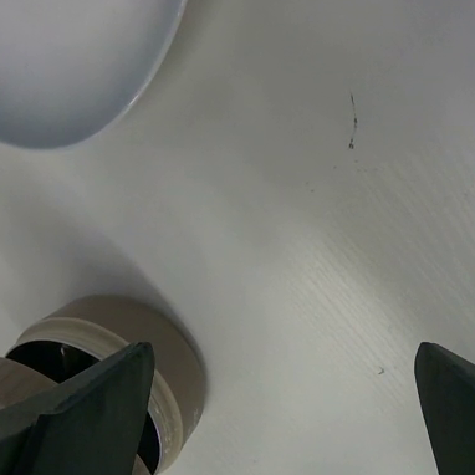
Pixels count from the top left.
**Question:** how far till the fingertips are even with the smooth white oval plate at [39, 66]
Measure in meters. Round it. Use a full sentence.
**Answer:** The smooth white oval plate at [39, 66] lies ahead of the gripper tips, along the gripper axis, by 0.16 m.

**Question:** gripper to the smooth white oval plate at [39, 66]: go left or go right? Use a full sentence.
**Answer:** To reach the smooth white oval plate at [39, 66], the hand has to go left.

